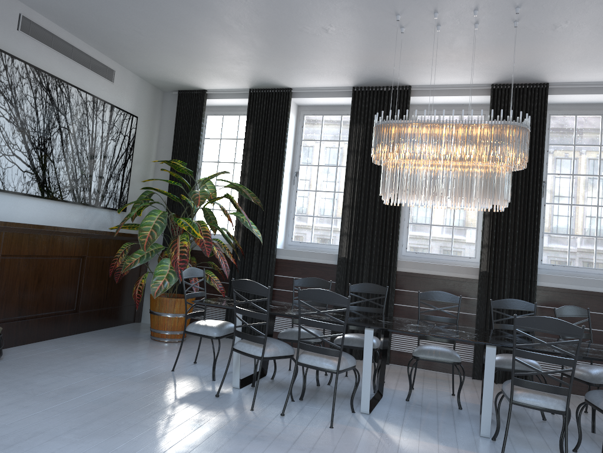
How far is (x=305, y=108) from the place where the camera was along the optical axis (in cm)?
720

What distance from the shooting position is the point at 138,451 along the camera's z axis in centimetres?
296

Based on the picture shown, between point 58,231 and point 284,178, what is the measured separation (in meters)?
2.80

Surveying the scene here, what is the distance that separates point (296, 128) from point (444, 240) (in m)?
2.50

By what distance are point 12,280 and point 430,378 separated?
436cm

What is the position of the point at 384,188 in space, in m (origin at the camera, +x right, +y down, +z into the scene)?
(0.70, -0.14, 4.41)

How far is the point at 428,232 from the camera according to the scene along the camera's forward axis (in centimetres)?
646

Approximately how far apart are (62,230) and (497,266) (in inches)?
187

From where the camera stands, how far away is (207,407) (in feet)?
12.7

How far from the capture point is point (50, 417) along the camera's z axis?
11.0 ft

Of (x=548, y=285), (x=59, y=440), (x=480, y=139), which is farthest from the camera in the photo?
(x=548, y=285)

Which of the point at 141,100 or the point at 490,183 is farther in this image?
the point at 141,100

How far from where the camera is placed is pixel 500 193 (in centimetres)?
410

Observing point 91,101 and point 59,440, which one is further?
point 91,101

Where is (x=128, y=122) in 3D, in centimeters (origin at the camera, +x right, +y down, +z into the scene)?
(-224, -107, 675)

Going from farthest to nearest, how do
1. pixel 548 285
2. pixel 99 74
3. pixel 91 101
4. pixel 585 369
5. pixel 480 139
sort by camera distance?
pixel 99 74 → pixel 91 101 → pixel 548 285 → pixel 585 369 → pixel 480 139

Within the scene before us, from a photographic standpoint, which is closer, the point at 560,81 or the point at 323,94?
the point at 560,81

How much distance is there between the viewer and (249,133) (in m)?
6.98

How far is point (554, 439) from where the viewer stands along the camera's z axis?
3892mm

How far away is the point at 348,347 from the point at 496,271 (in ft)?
6.60

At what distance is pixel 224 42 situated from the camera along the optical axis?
5.49 meters

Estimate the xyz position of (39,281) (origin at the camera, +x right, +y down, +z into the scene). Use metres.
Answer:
(-2.76, 0.80, 5.49)

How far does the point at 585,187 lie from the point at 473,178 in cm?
259
